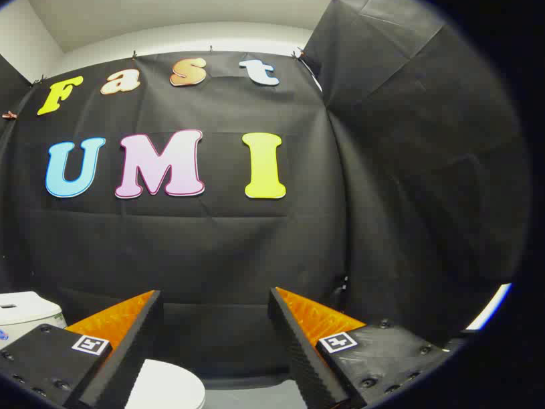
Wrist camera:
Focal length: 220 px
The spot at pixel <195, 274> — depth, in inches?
Roughly 28.2 inches.

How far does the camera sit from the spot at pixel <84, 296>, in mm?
Roughly 577 millimeters.

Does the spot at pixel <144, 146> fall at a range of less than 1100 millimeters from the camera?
Yes.

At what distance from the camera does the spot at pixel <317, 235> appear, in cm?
Roughly 86.4 centimeters.

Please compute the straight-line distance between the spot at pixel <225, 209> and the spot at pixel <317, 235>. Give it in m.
Roughly 0.384 meters.

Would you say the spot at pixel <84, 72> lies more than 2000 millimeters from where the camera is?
No.

